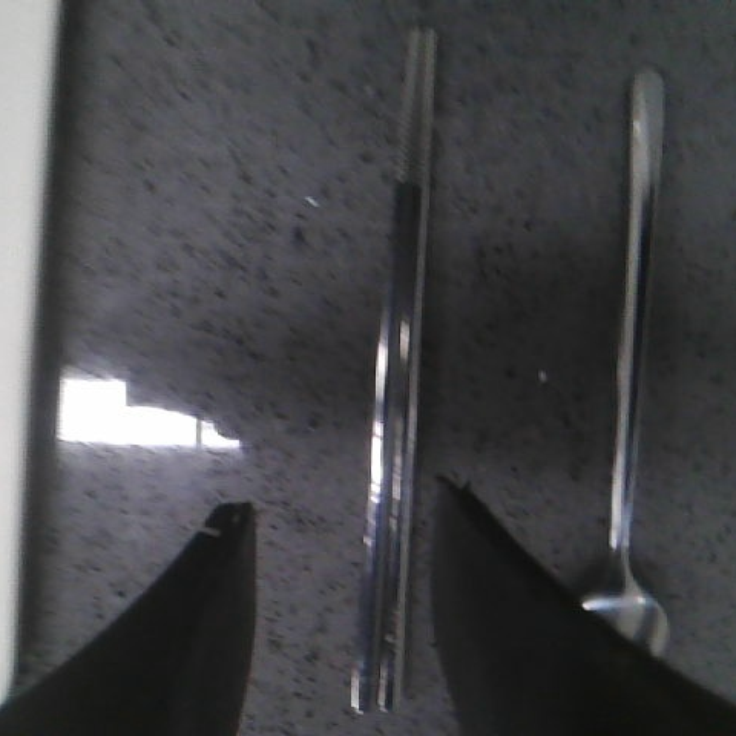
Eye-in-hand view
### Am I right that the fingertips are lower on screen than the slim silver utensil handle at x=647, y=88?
yes

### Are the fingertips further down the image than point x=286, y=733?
no

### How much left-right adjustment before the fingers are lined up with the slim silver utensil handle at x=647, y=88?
right 7.9 centimeters

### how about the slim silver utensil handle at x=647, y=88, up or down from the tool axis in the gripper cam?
up

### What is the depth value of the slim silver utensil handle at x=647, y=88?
20.2 centimeters

